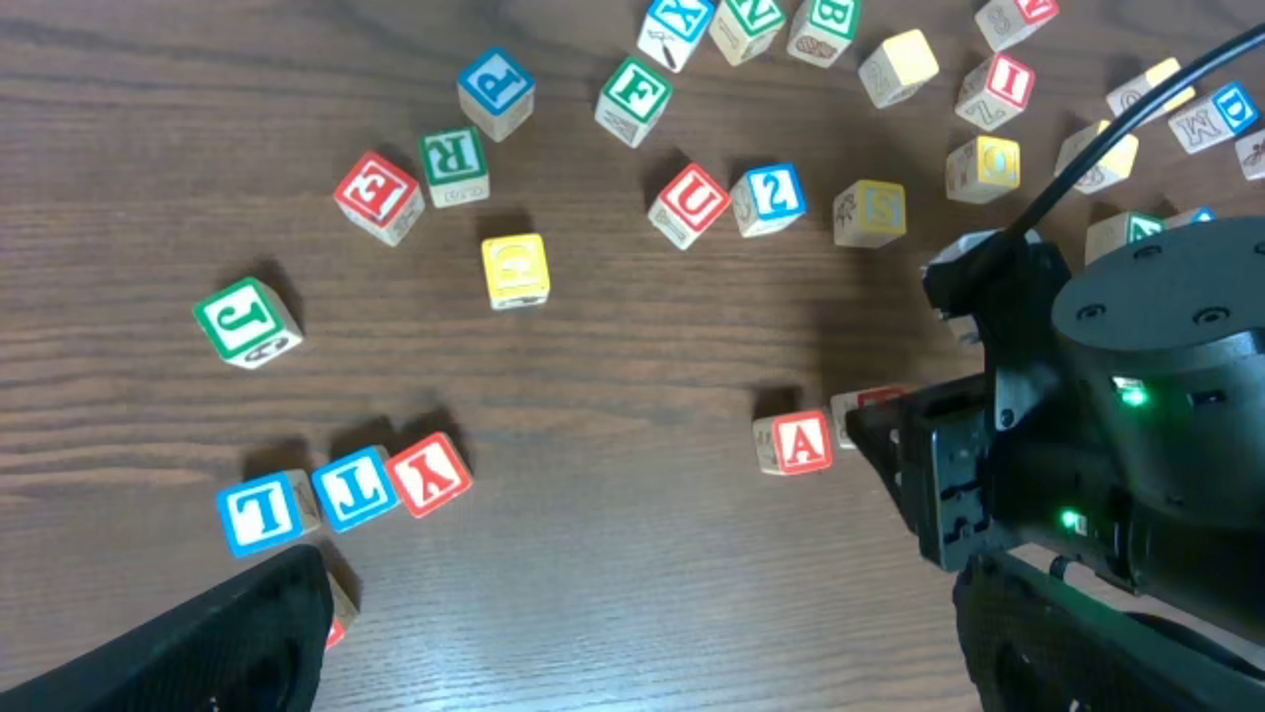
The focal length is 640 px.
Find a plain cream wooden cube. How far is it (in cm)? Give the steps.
Position in the image: (902, 66)
Edge pixels: (885, 43), (912, 96)
Span in the image = √((912 − 885)² + (96 − 43)²) = 59 px
Physical span ≈ 3.6 cm
Distance from the camera = focal length × physical span / span in the image = 640 × 3.6 / 59 = 39.1 cm
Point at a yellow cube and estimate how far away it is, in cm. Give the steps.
Position in the image: (516, 266)
Edge pixels: (512, 235), (522, 306)
Span in the image = √((522 − 512)² + (306 − 235)²) = 72 px
Physical span ≈ 3.5 cm
Distance from the camera = focal length × physical span / span in the image = 640 × 3.5 / 72 = 31.1 cm
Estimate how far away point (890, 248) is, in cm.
40.0
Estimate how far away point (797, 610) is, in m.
0.359
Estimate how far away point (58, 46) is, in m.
0.320
